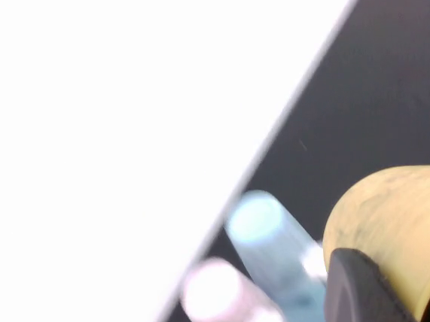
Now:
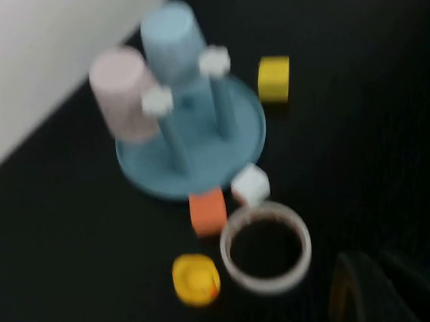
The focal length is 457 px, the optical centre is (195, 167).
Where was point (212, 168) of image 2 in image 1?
out of view
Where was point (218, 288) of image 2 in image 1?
out of view
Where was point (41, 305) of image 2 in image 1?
out of view
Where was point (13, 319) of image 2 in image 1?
out of view
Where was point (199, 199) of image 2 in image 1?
out of view
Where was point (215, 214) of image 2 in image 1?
out of view
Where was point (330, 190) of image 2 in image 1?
out of view
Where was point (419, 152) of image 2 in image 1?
out of view
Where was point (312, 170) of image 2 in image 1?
out of view
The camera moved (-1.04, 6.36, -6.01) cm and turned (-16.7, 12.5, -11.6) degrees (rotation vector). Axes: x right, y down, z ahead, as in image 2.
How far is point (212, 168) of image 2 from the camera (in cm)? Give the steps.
Match in image 1: out of view, so can't triangulate
Depth ≈ 60.8 cm
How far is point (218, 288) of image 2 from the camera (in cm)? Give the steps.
Match in image 1: out of view, so can't triangulate
Depth ≈ 50.3 cm
